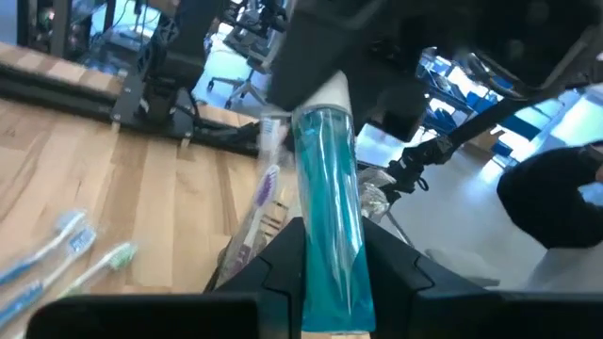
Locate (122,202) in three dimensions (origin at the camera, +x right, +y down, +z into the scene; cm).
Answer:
(-22.4, 3.8, 37.4)

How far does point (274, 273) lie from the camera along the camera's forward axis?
0.065 metres

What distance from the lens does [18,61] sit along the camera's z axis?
0.509 metres

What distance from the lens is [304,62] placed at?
0.106 metres

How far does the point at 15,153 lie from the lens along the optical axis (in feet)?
1.190

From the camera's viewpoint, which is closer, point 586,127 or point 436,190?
point 436,190

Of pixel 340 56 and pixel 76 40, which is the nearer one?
pixel 340 56

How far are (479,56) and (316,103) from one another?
0.315ft

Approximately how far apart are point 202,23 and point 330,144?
0.411 m

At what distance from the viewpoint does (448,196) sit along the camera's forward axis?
3462 mm

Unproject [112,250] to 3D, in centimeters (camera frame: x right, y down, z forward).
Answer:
(-20.1, 8.2, 31.9)

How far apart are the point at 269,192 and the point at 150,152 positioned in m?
0.346

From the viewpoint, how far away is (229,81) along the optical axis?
312.3cm

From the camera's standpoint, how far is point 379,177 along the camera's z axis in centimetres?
24.4

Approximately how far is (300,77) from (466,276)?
0.768 meters

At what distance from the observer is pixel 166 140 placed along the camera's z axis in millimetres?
520

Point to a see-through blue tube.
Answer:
[330,212]

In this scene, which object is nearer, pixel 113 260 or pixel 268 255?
pixel 268 255
